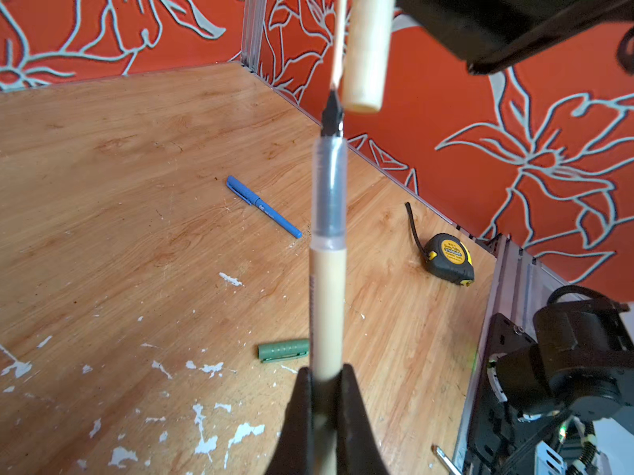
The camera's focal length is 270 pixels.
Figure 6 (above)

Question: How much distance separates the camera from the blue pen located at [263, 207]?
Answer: Looks like 0.385 meters.

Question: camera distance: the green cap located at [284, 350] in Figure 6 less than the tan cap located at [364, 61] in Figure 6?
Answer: No.

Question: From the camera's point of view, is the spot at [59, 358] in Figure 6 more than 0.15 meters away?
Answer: Yes.

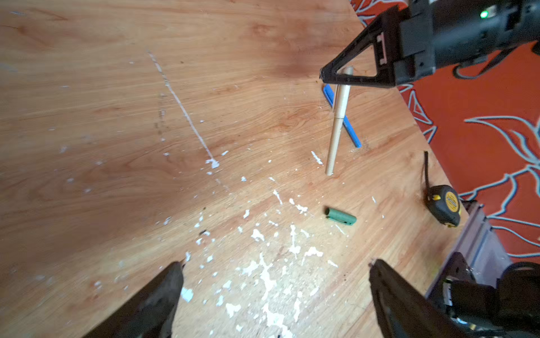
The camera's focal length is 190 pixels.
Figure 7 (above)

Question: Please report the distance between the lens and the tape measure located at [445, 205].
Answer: 0.400 meters from the camera.

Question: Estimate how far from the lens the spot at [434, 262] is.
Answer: Depth: 0.381 meters.

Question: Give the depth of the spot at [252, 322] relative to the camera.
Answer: The camera is 0.221 meters from the spot at [252, 322].

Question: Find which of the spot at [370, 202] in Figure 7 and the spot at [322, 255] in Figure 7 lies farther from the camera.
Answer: The spot at [370, 202] in Figure 7 is the farther one.

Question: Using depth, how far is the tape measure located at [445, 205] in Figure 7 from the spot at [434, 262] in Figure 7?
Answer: It comes to 0.113 meters.

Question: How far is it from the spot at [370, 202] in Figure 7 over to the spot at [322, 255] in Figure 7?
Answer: Around 0.143 meters.

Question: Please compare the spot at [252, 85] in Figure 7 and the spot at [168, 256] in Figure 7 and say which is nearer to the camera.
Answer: It looks like the spot at [168, 256] in Figure 7 is nearer.

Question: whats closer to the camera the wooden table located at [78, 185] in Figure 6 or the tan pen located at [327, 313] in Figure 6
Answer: It's the tan pen.

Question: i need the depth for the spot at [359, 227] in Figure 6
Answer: The depth is 0.434 meters.

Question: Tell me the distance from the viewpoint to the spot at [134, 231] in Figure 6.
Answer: 0.314 meters, roughly.

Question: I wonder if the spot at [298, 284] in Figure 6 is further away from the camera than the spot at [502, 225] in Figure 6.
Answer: No.

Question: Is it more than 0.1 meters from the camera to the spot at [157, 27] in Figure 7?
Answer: Yes.

